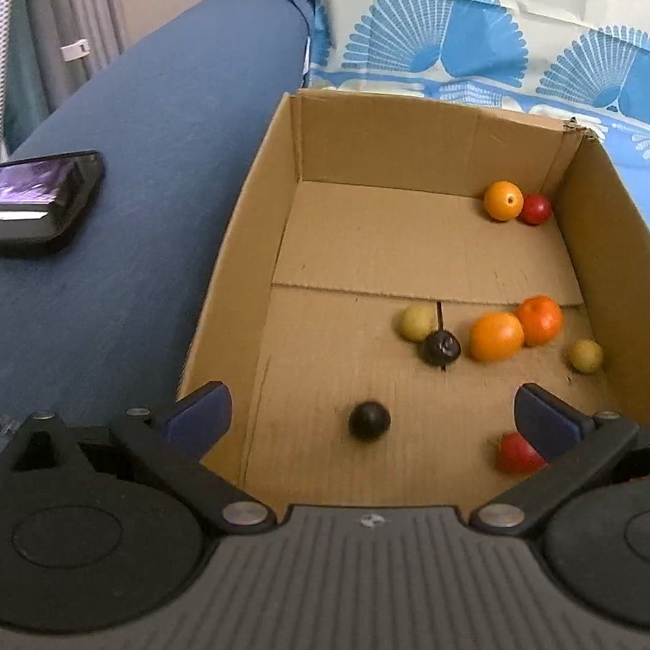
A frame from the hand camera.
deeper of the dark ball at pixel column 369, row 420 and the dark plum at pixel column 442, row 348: dark plum
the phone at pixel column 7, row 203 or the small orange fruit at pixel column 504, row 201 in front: phone
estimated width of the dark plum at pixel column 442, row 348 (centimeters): 3
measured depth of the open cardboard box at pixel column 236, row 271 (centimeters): 25
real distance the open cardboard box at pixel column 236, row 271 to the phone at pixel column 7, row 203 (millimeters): 155
